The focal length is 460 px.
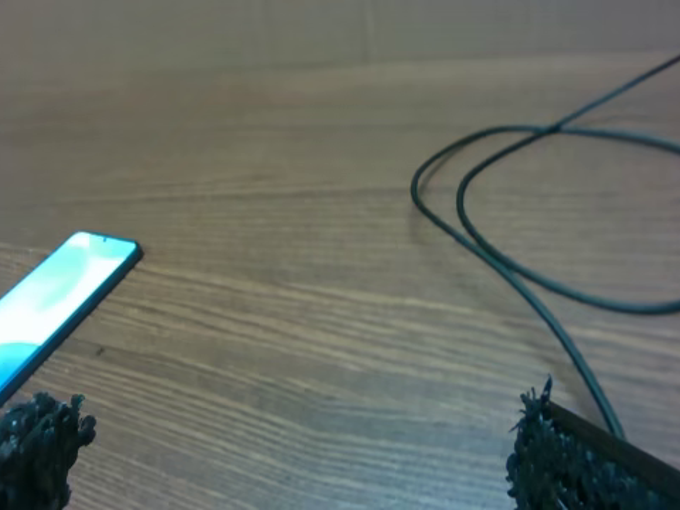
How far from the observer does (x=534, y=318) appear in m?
0.259

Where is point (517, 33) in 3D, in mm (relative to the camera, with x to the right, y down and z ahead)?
(185, -232, 494)

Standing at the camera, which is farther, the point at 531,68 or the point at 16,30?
the point at 16,30

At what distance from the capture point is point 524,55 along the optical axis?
1.659 feet

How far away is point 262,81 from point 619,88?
379mm

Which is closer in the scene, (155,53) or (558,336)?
(558,336)

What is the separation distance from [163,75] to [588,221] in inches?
22.93

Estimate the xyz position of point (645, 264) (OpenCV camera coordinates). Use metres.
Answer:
(0.175, 0.005, 0.278)

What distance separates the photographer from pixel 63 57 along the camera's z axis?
0.683 metres

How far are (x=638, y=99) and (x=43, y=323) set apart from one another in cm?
50.0

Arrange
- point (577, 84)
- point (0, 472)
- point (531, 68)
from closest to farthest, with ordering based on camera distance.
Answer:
point (0, 472)
point (577, 84)
point (531, 68)

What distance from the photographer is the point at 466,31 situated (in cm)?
50.6

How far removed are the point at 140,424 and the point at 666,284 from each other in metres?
0.295

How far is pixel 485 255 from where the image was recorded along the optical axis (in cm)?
29.3

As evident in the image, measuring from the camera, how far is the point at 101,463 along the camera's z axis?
0.222 metres

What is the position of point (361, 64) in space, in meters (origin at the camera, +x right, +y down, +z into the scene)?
(0.025, -0.231, 0.560)

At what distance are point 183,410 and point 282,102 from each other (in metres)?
0.372

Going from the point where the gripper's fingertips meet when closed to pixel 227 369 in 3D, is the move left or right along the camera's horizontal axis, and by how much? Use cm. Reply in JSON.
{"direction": "left", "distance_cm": 5.6}

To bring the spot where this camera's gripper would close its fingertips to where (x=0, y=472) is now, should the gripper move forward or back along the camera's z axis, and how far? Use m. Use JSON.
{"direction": "back", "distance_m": 0.027}

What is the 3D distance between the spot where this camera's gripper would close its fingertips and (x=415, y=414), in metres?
0.144

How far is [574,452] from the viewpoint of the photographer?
0.080 meters

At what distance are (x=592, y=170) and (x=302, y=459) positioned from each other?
28.8 cm

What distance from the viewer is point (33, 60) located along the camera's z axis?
70.5 centimetres

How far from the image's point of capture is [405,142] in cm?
41.3

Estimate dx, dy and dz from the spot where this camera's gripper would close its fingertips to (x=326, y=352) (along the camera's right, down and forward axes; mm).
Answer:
(0, 20, 163)

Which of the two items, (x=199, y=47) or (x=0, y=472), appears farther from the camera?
(x=199, y=47)

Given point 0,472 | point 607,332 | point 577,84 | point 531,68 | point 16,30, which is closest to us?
point 0,472
